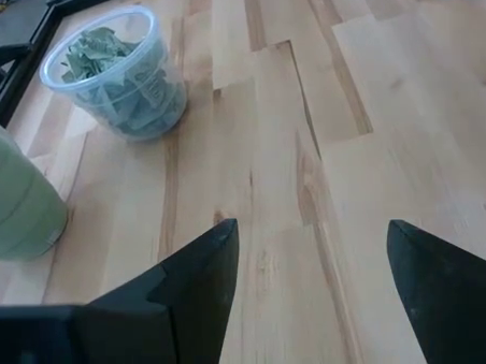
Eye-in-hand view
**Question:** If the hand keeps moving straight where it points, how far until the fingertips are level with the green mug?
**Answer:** 11.6 centimetres

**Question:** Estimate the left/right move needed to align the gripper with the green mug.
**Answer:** 20.3 centimetres left

